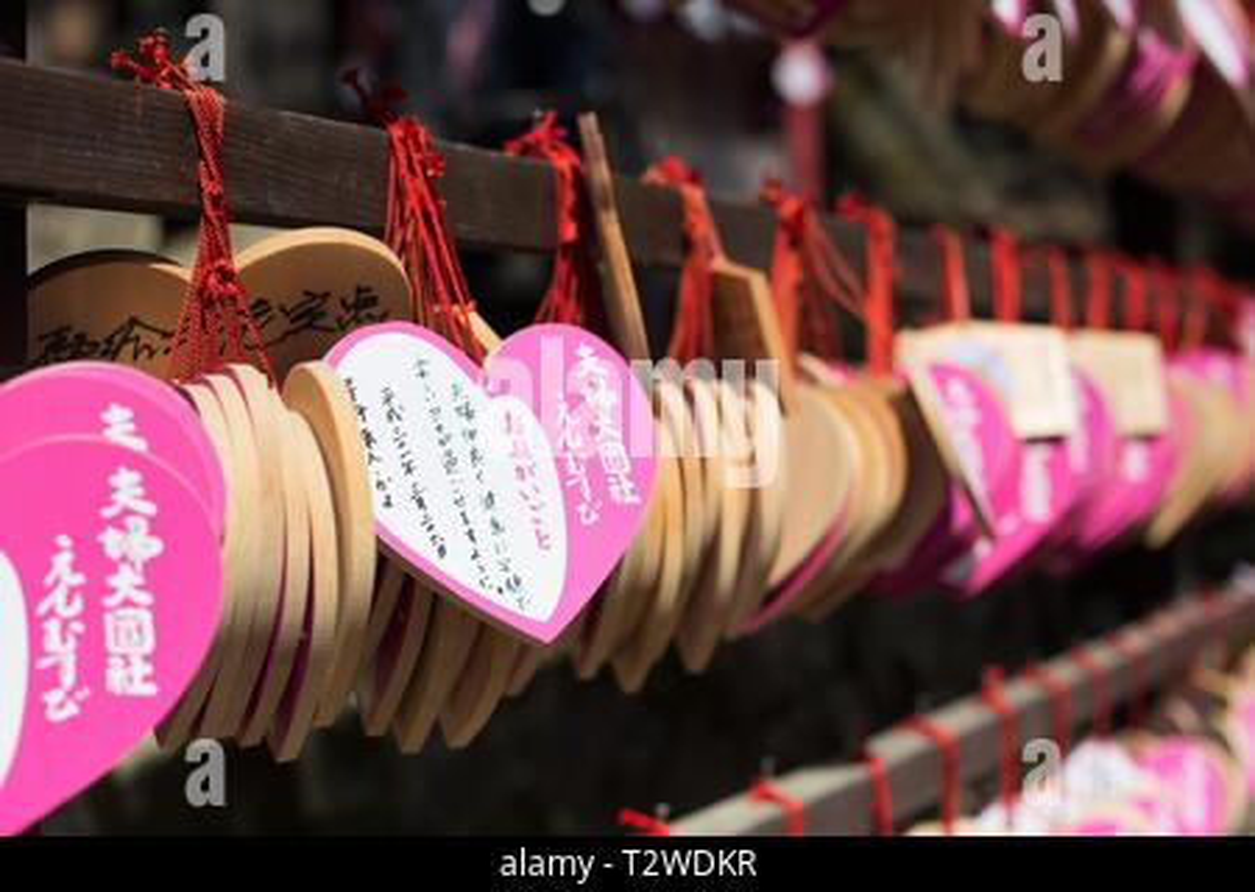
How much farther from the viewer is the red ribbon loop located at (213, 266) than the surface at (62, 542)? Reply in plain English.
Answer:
103 mm farther.
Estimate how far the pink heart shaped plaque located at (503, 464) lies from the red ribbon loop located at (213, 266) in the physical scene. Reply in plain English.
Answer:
Close to 98 mm.
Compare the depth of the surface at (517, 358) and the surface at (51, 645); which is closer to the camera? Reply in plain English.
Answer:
The surface at (51, 645) is nearer.
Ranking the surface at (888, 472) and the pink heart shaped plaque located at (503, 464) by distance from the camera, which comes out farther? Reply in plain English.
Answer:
The surface at (888, 472), I'd say.
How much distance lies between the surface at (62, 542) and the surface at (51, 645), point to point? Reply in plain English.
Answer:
Somewhere around 25 mm.
